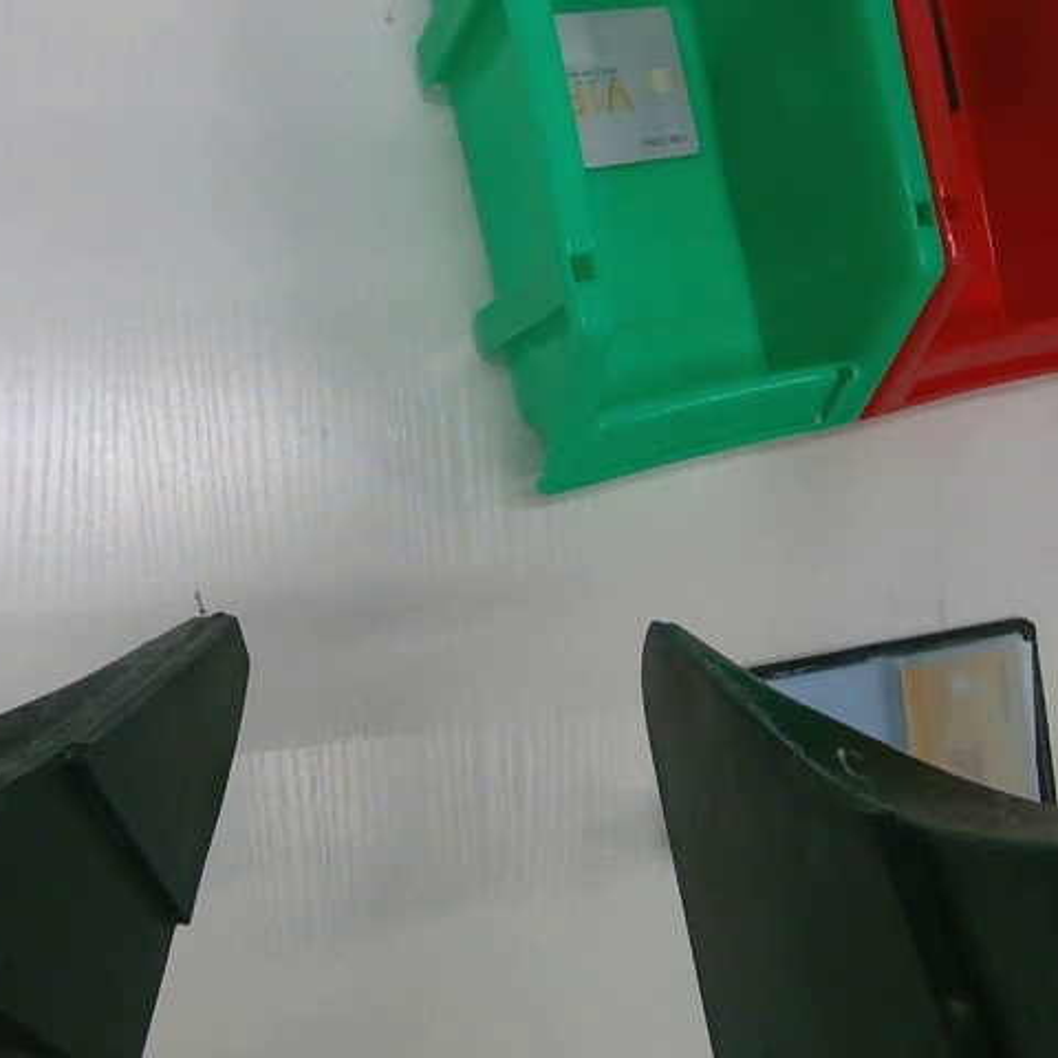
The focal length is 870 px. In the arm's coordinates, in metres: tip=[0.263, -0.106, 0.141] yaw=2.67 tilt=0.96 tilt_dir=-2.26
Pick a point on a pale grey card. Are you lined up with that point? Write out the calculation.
Pale grey card: pixel (629, 84)
Spot straight below the gripper: (336, 601)
Offset right in the picture ≈ 0.099 m
Offset up in the picture ≈ 0.183 m
Picture right, in the arm's axes = (cos(yaw), sin(yaw)) = (cos(2.67), sin(2.67)) = (-0.891, 0.454)
Picture up, in the arm's axes = (-sin(yaw), cos(yaw)) = (-0.454, -0.891)
Move = offset right · picture right + offset up · picture up = 0.099 · (-0.891, 0.454) + 0.183 · (-0.454, -0.891) = (-0.171, -0.118) m
New position = tip + move = (0.263, -0.106) + (-0.171, -0.118) = (0.092, -0.224) m
Distance to move = √((-0.171)² + (-0.118)²) = 0.208 m
Lined up (within 0.02 m)? 0.208 ≥ 0.02, so no
